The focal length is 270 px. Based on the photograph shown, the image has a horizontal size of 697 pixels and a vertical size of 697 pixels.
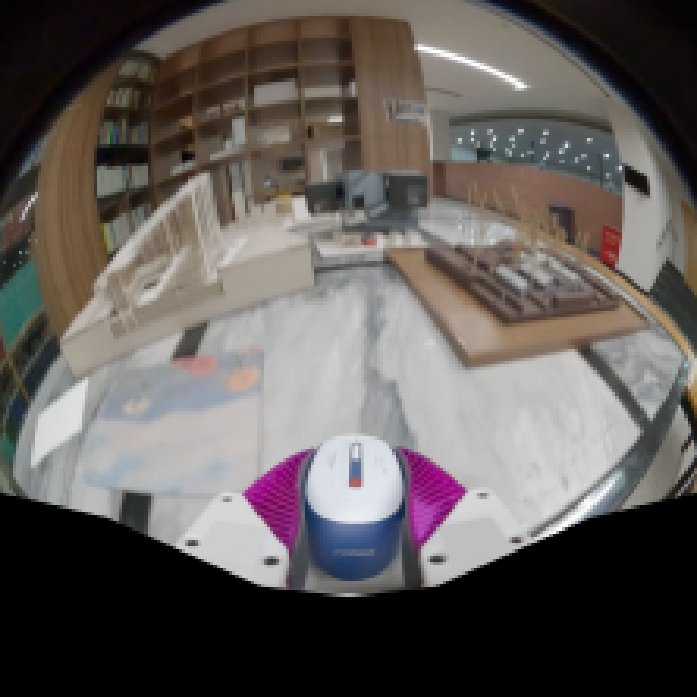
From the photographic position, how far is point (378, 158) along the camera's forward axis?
220.9 centimetres

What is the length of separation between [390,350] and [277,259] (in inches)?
9.99

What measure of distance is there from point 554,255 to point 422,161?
2440 mm

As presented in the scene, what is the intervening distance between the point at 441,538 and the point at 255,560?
59 mm

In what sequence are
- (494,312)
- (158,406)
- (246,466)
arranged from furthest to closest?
1. (494,312)
2. (158,406)
3. (246,466)

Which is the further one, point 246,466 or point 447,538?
point 246,466

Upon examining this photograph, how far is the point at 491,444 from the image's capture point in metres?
0.210

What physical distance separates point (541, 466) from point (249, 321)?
1.426 ft

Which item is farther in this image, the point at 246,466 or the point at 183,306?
the point at 183,306

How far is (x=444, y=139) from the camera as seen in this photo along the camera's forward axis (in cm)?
497.3

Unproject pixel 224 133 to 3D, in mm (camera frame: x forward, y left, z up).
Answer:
(2359, 1576, 2726)

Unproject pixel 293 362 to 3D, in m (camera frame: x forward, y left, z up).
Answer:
(0.328, 0.066, -0.017)

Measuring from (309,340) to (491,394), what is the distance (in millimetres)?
236

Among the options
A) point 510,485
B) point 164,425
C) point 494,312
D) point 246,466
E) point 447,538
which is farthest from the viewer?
point 494,312

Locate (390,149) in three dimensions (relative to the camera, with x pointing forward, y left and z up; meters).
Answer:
(2.163, -0.419, 1.972)

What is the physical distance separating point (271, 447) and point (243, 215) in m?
1.478

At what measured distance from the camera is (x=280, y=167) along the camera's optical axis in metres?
4.556

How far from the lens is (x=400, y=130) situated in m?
2.046

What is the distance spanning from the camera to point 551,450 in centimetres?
18.9

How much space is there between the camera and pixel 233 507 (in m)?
0.087

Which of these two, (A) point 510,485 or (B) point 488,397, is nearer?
(A) point 510,485

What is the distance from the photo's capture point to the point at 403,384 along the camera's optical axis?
0.931 feet

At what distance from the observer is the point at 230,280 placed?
42.0 centimetres
